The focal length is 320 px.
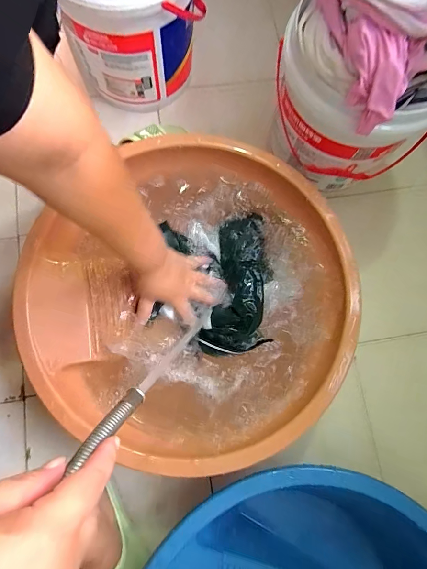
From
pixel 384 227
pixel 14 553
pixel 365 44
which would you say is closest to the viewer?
pixel 14 553

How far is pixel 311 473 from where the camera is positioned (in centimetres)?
43.8

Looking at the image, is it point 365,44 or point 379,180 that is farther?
point 379,180

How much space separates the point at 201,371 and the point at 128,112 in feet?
1.893

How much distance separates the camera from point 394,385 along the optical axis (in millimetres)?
596

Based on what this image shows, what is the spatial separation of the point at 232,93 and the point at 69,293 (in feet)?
1.814

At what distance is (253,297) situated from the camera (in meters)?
0.498

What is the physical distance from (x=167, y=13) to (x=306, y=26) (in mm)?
233

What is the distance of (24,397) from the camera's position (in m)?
0.574

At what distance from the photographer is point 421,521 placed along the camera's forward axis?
0.420 meters

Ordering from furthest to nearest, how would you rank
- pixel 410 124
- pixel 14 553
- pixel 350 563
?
pixel 350 563 > pixel 410 124 > pixel 14 553

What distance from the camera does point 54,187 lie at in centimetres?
28.6

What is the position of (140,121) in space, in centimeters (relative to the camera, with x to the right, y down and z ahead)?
(-16.1, -36.1, 71.5)

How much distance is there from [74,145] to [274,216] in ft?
1.154

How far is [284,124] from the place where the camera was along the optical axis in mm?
561

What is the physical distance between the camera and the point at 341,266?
0.507 meters

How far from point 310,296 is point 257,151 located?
0.815 ft

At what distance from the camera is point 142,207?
39.0cm

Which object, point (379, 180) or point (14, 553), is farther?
point (379, 180)

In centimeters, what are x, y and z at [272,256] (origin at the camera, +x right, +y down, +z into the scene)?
(9.7, -4.7, 53.3)

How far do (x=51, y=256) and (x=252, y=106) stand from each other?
1.724 ft

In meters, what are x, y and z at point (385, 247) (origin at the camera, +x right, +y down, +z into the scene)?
(0.362, -0.078, 0.681)

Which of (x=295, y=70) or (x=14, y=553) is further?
(x=295, y=70)
